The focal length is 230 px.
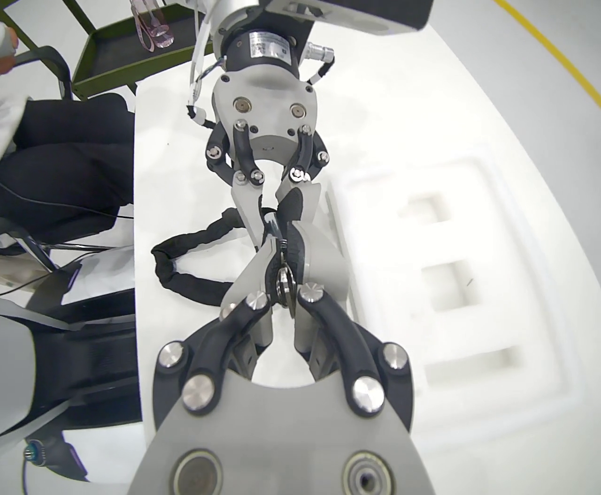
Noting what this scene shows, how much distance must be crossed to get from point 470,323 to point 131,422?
0.683 m

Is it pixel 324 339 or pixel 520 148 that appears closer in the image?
pixel 324 339

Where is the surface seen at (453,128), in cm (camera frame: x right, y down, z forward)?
(24.6, -17.1, 31.8)

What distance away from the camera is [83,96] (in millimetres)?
647

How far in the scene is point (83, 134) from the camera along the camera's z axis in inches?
18.96

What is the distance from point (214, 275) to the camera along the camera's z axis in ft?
1.017

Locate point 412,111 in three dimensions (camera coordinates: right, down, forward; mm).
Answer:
(190, -202, 334)

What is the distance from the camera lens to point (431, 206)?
0.276 meters

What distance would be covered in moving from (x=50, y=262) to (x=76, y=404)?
14.92 inches

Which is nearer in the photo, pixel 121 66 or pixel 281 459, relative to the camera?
pixel 281 459

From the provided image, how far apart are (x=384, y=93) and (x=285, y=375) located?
1.439 feet

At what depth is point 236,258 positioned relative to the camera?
0.313 m

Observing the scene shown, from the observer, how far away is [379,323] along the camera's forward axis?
0.231 m

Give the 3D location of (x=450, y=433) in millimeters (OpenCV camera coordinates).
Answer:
(151, 181, 194)

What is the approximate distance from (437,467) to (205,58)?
715mm

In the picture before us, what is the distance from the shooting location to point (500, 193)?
252 mm

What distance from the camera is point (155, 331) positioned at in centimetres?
30.0

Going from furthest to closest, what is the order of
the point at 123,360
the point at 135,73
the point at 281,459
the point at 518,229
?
1. the point at 135,73
2. the point at 123,360
3. the point at 518,229
4. the point at 281,459

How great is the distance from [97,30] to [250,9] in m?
1.018

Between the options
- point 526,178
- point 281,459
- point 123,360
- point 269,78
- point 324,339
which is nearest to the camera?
point 281,459

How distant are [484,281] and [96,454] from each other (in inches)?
33.05

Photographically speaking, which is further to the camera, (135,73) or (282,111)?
(135,73)

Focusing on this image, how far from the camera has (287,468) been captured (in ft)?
0.151
